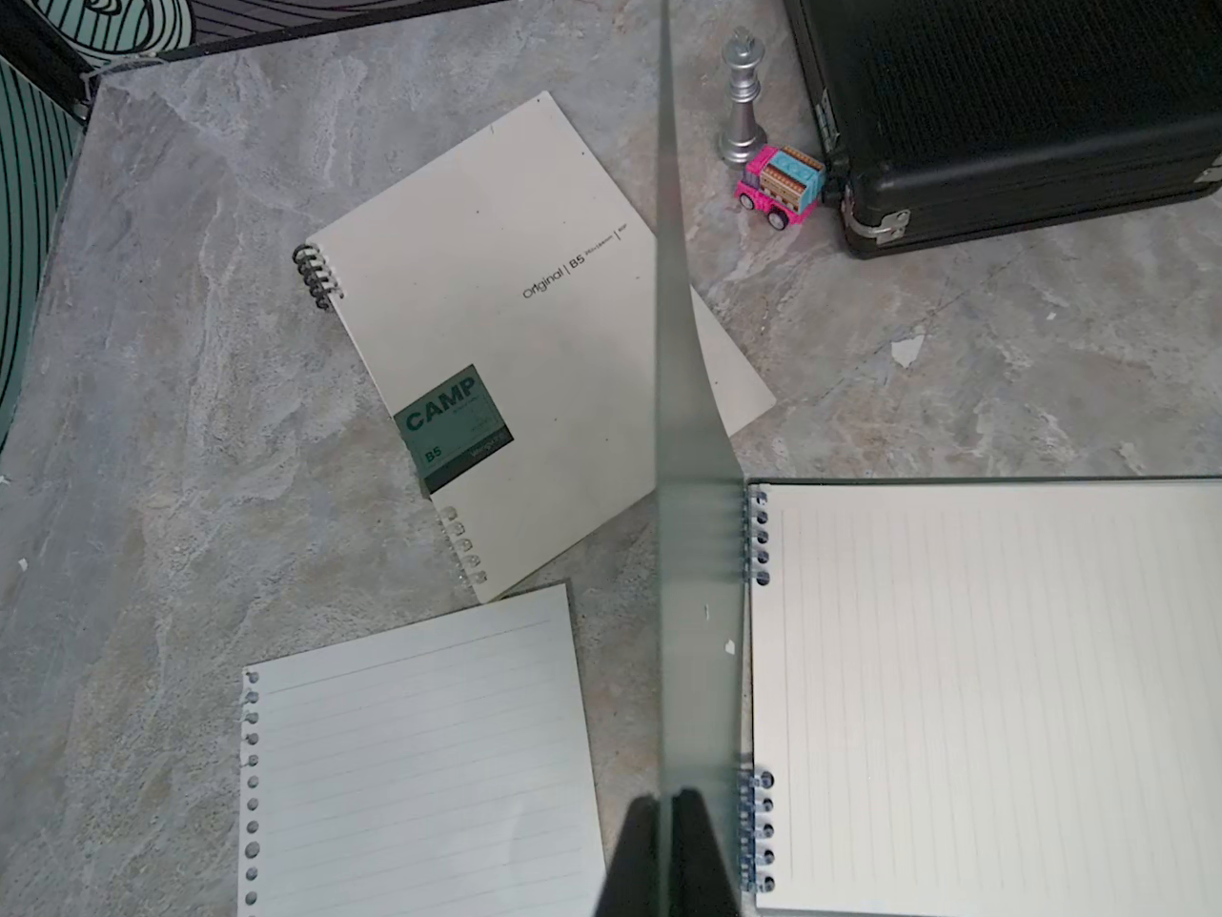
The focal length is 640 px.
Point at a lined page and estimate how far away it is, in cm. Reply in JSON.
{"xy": [420, 854], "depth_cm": 30.0}
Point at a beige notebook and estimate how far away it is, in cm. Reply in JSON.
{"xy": [483, 278], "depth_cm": 39.8}
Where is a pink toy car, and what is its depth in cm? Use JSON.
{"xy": [783, 179], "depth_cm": 36.1}
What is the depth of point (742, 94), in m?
0.363
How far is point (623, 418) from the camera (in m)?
0.359
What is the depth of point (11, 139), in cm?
48.4
